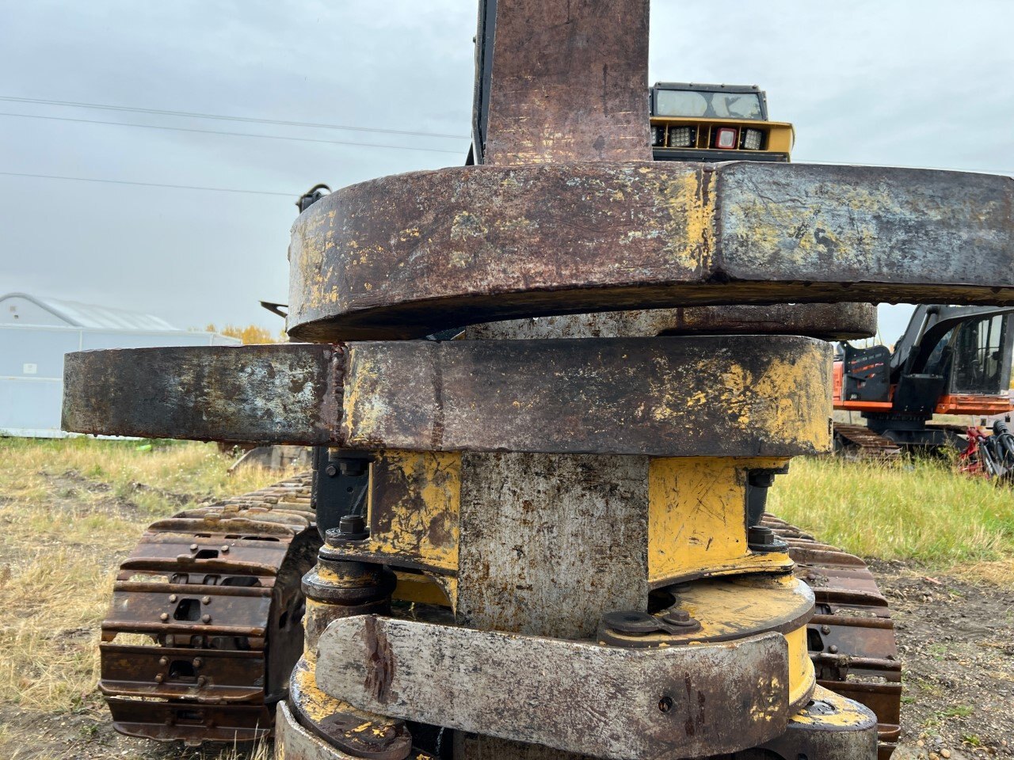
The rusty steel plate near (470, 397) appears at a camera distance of 163.6 centimeters.
